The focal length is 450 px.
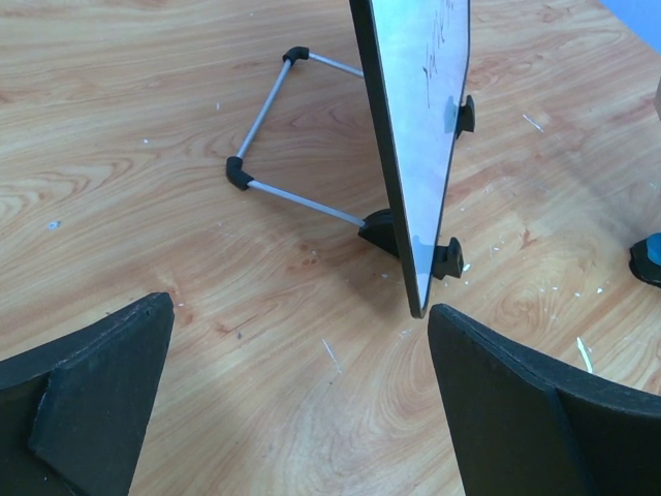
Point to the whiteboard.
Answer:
(417,124)

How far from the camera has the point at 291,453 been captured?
0.742ft

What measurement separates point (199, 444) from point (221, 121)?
21.8 cm

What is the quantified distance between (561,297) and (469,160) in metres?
0.135

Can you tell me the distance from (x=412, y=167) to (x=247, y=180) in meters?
0.128

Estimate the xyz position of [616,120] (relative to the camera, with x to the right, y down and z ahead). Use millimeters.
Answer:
(326, -146, 531)

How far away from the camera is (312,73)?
38.3 cm

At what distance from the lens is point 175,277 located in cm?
25.0

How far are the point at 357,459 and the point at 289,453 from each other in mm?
38

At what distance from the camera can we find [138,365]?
117mm

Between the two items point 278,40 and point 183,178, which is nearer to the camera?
point 183,178

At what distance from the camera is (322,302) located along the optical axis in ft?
0.907

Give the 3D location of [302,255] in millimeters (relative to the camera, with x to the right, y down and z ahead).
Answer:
(-19, 5, 288)

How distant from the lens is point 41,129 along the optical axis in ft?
0.874

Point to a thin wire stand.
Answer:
(269,102)

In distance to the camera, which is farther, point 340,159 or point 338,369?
point 340,159

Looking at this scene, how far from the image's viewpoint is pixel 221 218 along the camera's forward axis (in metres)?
0.280

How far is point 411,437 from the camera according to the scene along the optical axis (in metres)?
0.253

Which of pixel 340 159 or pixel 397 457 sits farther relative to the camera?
pixel 340 159
